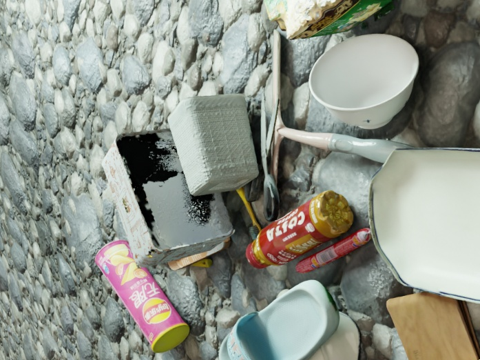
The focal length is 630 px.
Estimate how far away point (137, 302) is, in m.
1.07
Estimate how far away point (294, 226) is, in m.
0.80
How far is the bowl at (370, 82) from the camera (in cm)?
69.0
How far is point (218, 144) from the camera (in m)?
0.81
